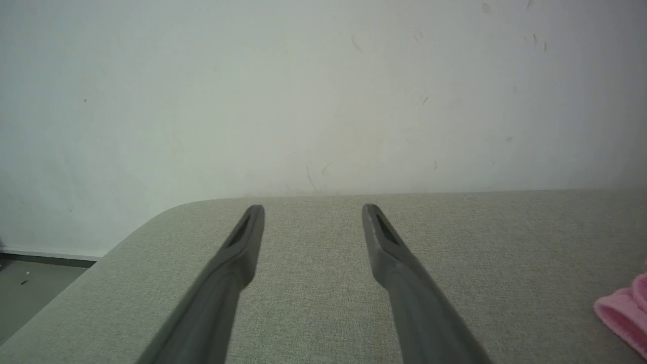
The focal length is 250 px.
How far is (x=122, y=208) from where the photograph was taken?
67.2 centimetres

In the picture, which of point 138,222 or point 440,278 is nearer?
point 440,278

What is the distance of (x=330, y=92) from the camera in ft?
1.447

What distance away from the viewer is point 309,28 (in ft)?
1.304

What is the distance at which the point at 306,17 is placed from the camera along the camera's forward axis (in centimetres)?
39.0

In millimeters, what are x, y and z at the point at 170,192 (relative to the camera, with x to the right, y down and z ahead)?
(-379, 46, 613)

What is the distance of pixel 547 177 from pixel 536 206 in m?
0.233

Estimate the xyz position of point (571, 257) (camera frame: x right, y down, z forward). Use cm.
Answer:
(22.8, 7.6, 21.6)

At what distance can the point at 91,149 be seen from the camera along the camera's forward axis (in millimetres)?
587

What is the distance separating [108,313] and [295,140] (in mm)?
369

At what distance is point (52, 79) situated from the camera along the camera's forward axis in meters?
0.511

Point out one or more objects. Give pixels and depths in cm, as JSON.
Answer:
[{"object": "pale wall", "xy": [323, 76], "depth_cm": 42.9}]

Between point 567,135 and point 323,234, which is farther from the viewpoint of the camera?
point 567,135

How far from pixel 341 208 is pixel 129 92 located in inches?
19.62

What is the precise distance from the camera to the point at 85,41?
459 mm

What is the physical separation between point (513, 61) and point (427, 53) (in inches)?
5.29

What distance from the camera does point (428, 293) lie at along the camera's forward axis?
0.064m
